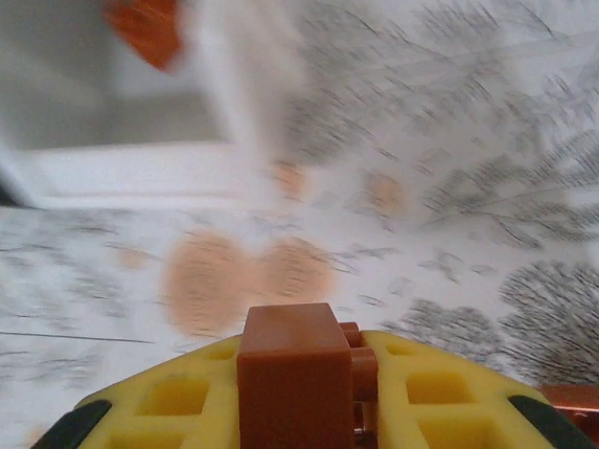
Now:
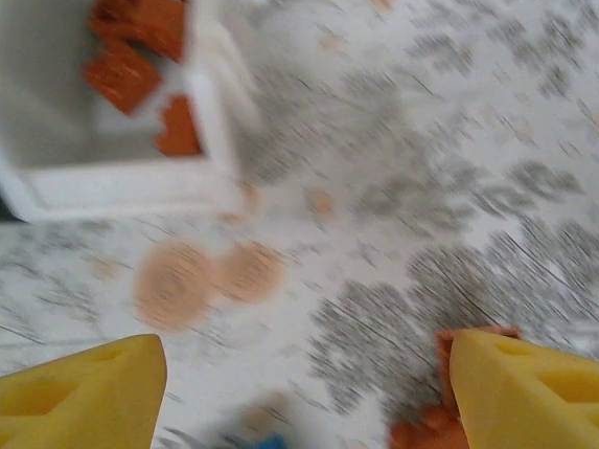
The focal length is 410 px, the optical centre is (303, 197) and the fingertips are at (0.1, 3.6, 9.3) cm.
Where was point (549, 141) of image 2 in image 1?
out of view
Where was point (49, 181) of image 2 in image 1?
[59, 166]
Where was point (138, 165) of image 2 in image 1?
[153, 149]
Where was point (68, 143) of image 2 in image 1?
[84, 113]
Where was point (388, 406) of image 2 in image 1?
out of view
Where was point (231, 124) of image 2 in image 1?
[262, 91]
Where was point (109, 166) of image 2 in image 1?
[122, 149]
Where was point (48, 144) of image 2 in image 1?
[56, 116]
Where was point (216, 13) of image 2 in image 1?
out of view
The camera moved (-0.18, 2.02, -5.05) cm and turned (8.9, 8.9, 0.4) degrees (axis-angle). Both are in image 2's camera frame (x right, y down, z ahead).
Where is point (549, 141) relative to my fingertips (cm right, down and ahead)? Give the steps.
Same point in image 1: out of view, so can't triangulate
Depth ≈ 19.9 cm
Right of the camera ≈ 12.1 cm
Down from the camera ≈ -2.7 cm
Offset = (right, down, depth) - fingertips = (12.1, -2.7, 19.9) - (0.1, 3.6, 9.3) = (12.0, -6.3, 10.6) cm
Would the fingertips close on that exact spot? no
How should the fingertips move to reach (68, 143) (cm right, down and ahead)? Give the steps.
Same point in image 1: (84, 113)
Lens distortion: small
Corrected for the turn = (84, 113) rotated by (-8.9, -8.9, -0.4) degrees = (-1, 175)
Parallax in x = -1 - 68 = -69 px
Pixels from centre = -1 - 303 = -304 px
Depth = (focal length · move right - pixels from centre · move ahead) / parallax = (410 · (-0.18) - (-304) · (-5.05)) / (-69) = (-73.8 - 1535.2) / (-69) = -1609 / (-69) = 23.3 cm
Right of the camera = (x - centre x) · depth / focal length = (68 - 303) · 23.3 / 410 = -13.4 cm
Down from the camera = (y - centre y) · depth / focal length = (143 - 197) · 23.3 / 410 = -3.1 cm
Offset = (right, down, depth) - fingertips = (-13.4, -3.1, 23.3) - (0.1, 3.6, 9.3) = (-13.5, -6.7, 14.0) cm
Would the fingertips close on that exact spot? no
